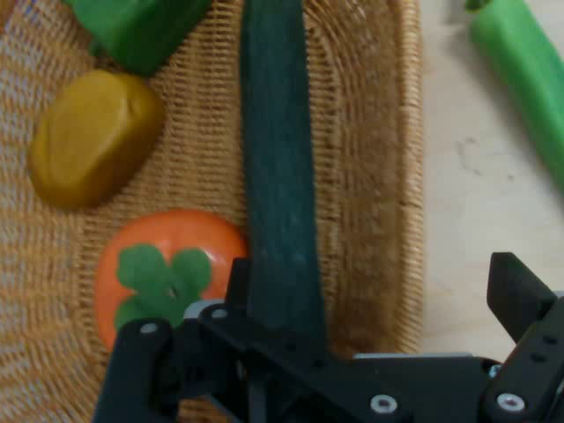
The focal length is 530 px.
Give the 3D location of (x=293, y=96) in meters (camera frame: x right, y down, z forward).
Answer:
(0.006, -0.061, 0.284)

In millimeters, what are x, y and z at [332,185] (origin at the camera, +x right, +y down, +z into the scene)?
(29, -14, 303)

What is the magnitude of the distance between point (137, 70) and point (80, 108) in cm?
4.6

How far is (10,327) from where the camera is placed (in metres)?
0.32

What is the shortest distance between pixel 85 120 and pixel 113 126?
0.01 m

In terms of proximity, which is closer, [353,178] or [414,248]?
[414,248]

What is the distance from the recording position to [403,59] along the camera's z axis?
234mm

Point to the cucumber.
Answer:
(278, 203)

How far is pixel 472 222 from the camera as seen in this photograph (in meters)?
0.28

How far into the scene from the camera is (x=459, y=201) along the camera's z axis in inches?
11.29

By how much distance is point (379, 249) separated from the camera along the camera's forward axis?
0.25 meters

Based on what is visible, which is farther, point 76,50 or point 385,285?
point 76,50

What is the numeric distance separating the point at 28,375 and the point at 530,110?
12.26 inches

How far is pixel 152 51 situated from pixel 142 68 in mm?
12

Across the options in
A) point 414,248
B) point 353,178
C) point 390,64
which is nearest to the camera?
point 414,248

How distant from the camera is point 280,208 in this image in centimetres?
26.8

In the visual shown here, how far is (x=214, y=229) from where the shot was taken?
277 mm

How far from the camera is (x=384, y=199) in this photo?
25.2 centimetres
